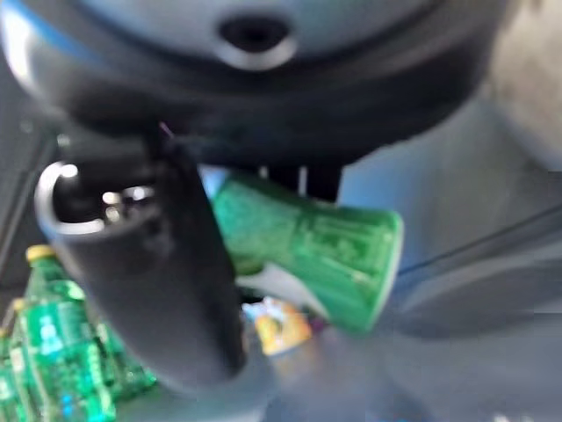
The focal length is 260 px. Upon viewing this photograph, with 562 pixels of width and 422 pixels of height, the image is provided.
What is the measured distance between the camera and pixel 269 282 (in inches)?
3.30

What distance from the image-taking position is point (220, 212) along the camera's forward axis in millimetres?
87

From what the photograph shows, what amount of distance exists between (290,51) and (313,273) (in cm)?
6.0

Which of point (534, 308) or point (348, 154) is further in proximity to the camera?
point (534, 308)

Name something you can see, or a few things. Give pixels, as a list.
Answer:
- green bottle [307,251]

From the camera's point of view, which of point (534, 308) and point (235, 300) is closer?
point (235, 300)

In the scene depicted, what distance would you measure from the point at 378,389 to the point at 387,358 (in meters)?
0.023

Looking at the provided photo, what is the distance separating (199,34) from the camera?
39mm

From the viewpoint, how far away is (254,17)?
38 mm

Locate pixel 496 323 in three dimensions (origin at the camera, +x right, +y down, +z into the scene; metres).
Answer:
(0.097, 0.046, 0.118)

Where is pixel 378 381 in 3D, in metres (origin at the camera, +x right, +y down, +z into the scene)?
(0.046, 0.076, 0.124)

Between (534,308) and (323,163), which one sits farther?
(534,308)

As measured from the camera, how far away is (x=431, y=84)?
1.91 inches

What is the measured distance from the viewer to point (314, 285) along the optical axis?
0.083 meters

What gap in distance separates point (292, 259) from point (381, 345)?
0.348ft

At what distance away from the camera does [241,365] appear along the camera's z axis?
82mm

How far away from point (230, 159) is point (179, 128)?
1.02 inches

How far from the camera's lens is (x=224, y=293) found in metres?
0.065
